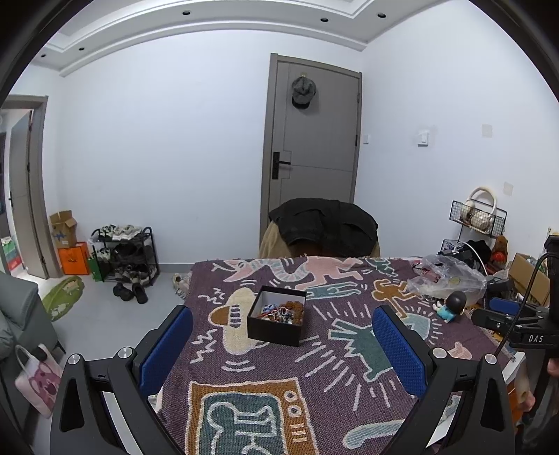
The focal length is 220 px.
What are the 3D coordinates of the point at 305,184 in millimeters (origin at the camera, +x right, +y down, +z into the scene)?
(216, -520, 1844)

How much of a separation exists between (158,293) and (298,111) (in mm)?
1966

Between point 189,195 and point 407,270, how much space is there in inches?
65.80

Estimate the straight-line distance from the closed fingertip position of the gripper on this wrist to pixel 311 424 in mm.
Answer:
254

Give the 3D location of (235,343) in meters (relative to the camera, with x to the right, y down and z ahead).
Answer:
(-0.089, 0.194, 0.380)

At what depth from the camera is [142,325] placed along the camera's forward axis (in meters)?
1.234

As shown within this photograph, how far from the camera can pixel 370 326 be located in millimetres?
438

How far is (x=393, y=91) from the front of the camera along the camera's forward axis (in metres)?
1.164

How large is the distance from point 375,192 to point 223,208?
128.9 cm

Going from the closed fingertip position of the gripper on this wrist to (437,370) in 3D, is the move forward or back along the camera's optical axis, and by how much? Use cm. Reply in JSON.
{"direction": "back", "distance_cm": 7.7}

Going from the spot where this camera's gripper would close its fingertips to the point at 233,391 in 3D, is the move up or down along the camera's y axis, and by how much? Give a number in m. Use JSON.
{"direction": "down", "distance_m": 0.200}

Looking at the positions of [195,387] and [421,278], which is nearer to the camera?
[195,387]

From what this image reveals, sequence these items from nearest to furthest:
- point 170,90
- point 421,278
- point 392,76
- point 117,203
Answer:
point 421,278, point 392,76, point 170,90, point 117,203

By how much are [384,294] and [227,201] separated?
1.522m

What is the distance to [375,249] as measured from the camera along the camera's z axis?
0.893m

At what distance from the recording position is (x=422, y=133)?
3.266 feet

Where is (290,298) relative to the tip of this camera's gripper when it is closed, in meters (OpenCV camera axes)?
(0.021, 0.090, 0.345)

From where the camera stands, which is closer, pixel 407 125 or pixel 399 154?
pixel 407 125

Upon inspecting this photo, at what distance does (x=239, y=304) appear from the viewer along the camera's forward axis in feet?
1.629

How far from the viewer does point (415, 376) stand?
0.200ft

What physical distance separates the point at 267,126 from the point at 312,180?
610 millimetres

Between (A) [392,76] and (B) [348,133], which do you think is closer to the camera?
(A) [392,76]

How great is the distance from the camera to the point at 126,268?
1.600 m

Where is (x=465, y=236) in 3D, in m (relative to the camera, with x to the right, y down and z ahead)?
(0.920, -0.033, 0.780)

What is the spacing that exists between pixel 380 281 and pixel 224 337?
492mm

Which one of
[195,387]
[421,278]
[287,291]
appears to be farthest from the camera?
[421,278]

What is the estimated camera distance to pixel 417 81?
897 millimetres
